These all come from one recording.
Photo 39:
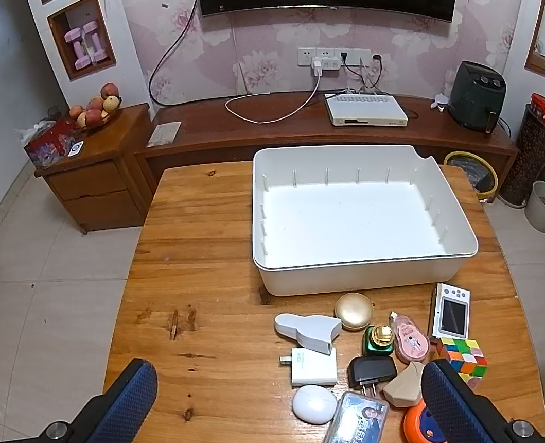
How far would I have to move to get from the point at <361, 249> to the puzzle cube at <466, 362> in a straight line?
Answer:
Straight line: 9.4 in.
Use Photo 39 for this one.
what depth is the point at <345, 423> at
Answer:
11.3 in from the camera.
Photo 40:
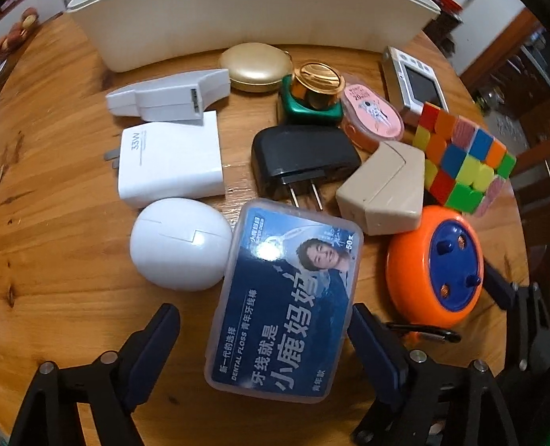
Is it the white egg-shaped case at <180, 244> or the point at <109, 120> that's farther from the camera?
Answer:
It's the point at <109, 120>.
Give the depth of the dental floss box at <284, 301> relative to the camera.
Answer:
It's 3.8 in away.
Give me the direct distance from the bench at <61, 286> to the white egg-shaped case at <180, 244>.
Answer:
About 3.8 in.
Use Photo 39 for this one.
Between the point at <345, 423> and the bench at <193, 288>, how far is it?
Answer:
Straight line: 11.3 in.
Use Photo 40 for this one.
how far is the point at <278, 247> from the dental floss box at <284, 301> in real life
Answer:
Close to 0.9 in.
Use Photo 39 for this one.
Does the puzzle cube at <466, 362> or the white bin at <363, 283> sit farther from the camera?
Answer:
The white bin is further.
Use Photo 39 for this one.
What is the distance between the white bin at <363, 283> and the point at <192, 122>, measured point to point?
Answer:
roughly 46.7 in
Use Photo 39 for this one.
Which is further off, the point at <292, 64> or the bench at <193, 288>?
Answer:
It would be the point at <292, 64>.
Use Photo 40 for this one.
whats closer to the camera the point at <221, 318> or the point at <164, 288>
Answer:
The point at <221, 318> is nearer.
